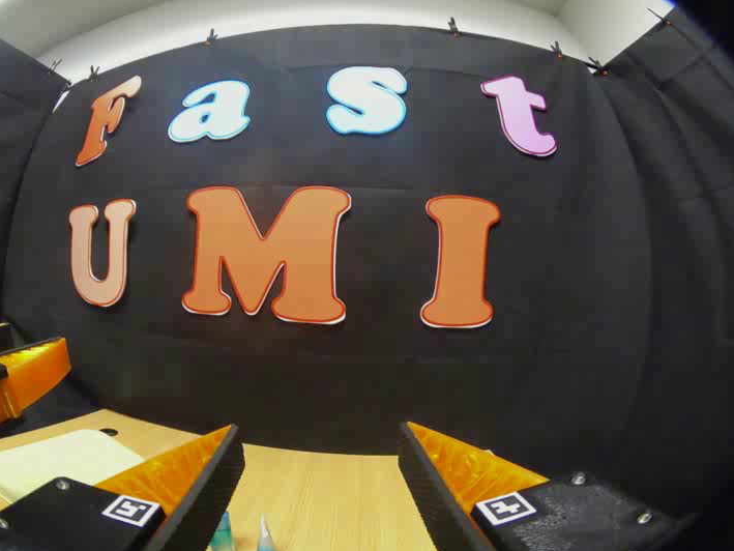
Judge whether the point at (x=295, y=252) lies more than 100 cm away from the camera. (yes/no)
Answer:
no
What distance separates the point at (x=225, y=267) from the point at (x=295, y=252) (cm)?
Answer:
15.5 cm
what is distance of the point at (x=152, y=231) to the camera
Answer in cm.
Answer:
64.1 cm
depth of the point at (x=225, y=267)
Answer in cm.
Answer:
64.0 cm
